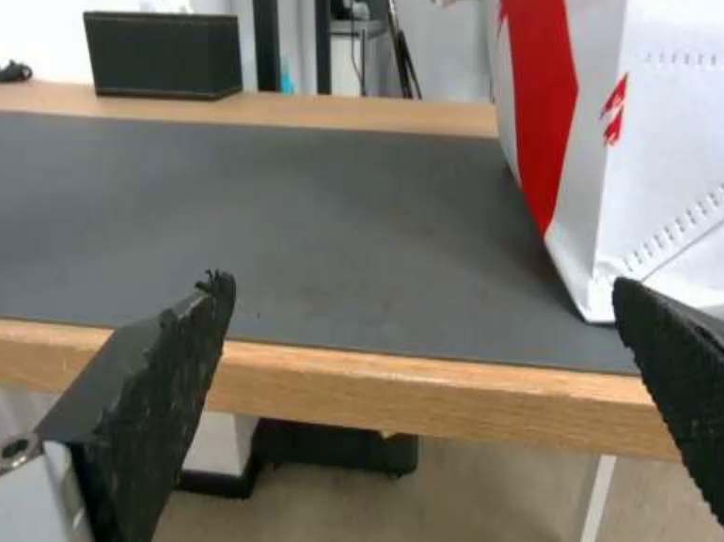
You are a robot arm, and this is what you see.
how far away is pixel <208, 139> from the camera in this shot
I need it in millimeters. About 548mm
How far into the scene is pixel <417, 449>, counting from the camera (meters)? About 1.223m
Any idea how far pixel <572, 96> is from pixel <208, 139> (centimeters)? About 43.4cm
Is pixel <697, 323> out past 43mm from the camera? Yes
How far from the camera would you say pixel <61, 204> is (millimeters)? About 383mm
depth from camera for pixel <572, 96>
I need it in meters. About 0.222m
